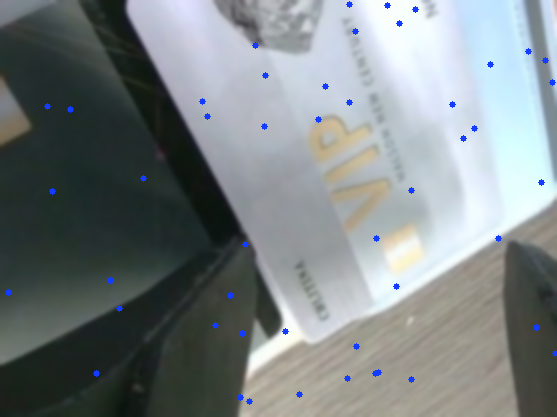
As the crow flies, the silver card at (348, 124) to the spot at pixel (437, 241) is 4.0 cm.
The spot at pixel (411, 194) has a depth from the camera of 16.1 cm.
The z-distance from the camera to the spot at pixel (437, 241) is 17.0 cm.
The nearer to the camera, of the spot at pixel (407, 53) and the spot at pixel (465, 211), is the spot at pixel (407, 53).
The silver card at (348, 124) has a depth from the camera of 14.6 cm.
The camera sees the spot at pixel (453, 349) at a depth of 21.0 cm.
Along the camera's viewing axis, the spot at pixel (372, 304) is 16.9 cm out.
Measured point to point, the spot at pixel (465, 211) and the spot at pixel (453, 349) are 5.6 cm apart.
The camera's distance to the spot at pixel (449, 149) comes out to 16.0 cm.
